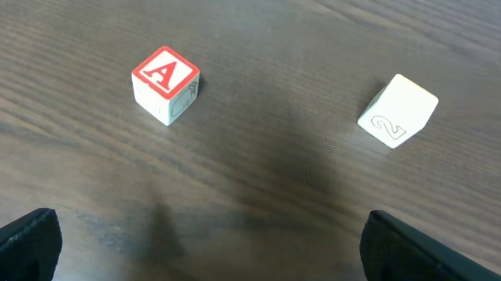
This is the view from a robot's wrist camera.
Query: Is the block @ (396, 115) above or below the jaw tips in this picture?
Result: above
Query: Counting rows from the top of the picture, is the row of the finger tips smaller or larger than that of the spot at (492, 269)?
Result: smaller
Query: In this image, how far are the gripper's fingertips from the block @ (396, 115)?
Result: 16.1 cm
